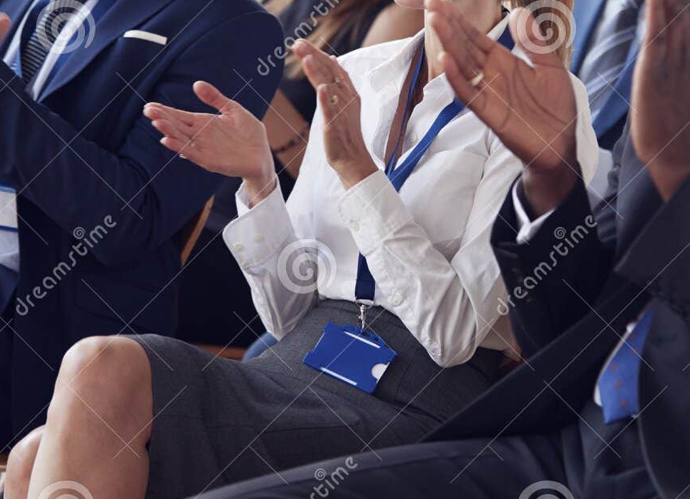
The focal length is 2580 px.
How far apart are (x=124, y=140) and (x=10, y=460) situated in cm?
91

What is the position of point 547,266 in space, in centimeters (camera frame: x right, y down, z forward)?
(25, 2, 321)

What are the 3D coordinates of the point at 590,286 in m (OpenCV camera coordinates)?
(0.32, 0.05, 3.38)

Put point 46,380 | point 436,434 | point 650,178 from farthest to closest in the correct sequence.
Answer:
1. point 46,380
2. point 436,434
3. point 650,178

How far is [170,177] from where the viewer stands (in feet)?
14.8

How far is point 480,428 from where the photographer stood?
357 cm

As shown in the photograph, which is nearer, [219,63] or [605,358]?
[605,358]

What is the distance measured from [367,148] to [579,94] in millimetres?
406

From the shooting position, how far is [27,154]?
14.1 feet

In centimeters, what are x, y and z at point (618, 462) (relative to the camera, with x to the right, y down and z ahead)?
(35, 27, 332)

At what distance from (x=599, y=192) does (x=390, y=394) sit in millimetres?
471

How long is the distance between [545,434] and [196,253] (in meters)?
1.96

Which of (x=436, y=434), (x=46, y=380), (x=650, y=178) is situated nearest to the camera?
(x=650, y=178)

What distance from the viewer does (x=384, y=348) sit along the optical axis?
3882 mm

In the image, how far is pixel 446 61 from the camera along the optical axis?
9.92 ft

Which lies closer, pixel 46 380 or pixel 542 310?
pixel 542 310

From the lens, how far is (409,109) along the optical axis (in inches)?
171

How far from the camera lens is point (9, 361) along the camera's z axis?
454 cm

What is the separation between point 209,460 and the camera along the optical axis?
144 inches

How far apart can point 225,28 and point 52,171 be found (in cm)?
53

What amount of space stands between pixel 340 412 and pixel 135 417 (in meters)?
0.36

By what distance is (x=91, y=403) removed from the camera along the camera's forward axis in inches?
137

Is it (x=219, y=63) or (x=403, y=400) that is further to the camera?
(x=219, y=63)
